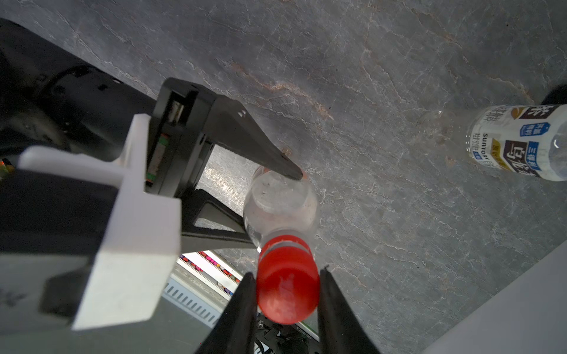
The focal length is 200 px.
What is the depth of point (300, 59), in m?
0.290
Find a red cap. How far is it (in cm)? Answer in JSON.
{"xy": [288, 274], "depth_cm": 8.8}
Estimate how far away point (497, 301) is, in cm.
42.3
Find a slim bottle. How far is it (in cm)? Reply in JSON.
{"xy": [512, 138], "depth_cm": 18.9}
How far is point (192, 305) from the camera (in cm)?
38.6
